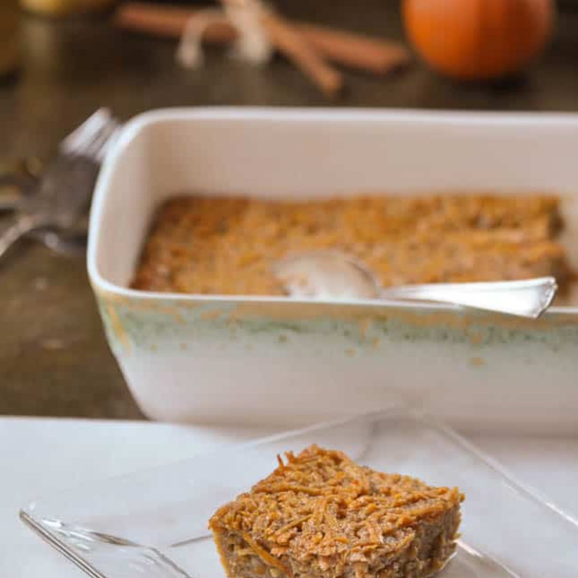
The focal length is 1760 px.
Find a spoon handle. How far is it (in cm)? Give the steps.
Pixel: (485, 296)
Opposite edges: (381, 292), (555, 296)
Apparent size = √((555 - 381)² + (296 - 292)²) = 174 px
Physical size ≈ 8.9 cm
Distance = focal length · physical size / apparent size = 1760 · 8.9 / 174 = 90.0 cm
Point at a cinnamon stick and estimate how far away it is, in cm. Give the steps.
Pixel: (302, 53)
Opposite edges: (263, 14), (339, 91)
Apparent size = √((339 - 263)² + (91 - 14)²) = 108 px
Physical size ≈ 8.7 cm
Distance = focal length · physical size / apparent size = 1760 · 8.7 / 108 = 141.8 cm
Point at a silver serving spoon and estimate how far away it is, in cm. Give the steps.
Pixel: (366, 285)
Opposite edges: (273, 271), (553, 299)
Apparent size = √((553 - 273)² + (299 - 271)²) = 281 px
Physical size ≈ 15.7 cm
Distance = focal length · physical size / apparent size = 1760 · 15.7 / 281 = 98.3 cm
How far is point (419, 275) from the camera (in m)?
1.00
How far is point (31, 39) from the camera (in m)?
1.49
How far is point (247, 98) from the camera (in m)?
1.38
